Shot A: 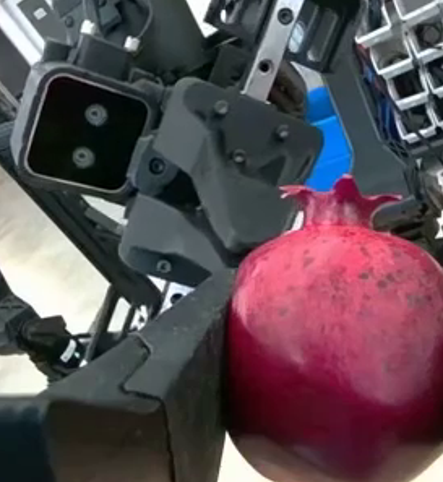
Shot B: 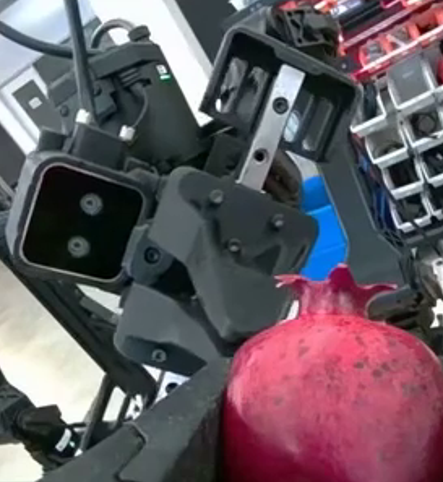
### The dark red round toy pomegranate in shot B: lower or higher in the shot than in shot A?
lower

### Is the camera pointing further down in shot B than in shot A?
no

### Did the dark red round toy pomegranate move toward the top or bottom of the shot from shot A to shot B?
bottom

